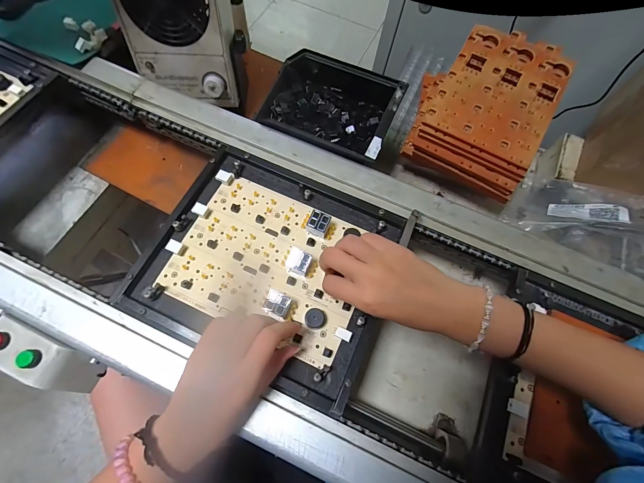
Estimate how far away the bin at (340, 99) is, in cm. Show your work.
Edges: (276, 80), (389, 126)
Actual size ≈ 17.9 cm
Size in the image = sqrt((389 - 276)^2 + (126 - 80)^2) = 122 px
Focal length ≈ 310 px
Depth = focal length * actual size / size in the image = 310 * 17.9 / 122 = 45.5 cm
